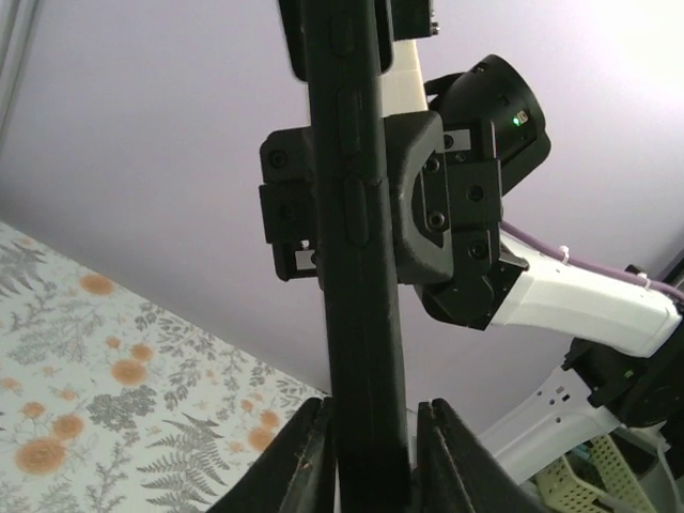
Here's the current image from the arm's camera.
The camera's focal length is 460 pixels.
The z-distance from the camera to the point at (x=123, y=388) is 59.0 cm.
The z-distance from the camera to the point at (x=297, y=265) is 21.1 cm.
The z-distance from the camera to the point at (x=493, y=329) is 77.6 cm.
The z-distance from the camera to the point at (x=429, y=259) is 14.6 cm.
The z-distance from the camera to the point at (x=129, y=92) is 69.1 cm.
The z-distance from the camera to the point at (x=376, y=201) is 7.5 cm.
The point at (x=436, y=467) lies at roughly 7.0 cm from the camera.
